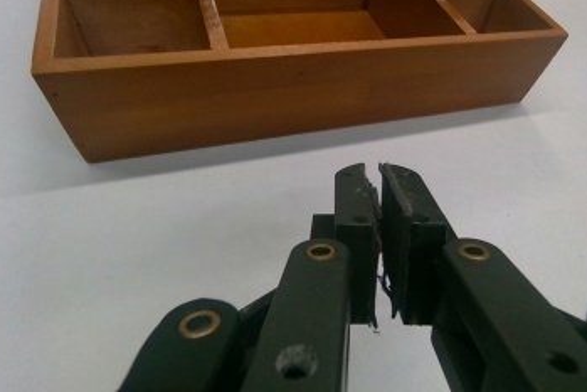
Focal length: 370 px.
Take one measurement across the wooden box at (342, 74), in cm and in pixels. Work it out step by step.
Physical size ≈ 25.4 cm
Endpoints: (34, 74), (539, 74)
Size in pixels = 539 - 34 = 505 px
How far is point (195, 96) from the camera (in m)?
0.16
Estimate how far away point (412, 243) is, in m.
0.08
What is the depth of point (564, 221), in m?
0.19
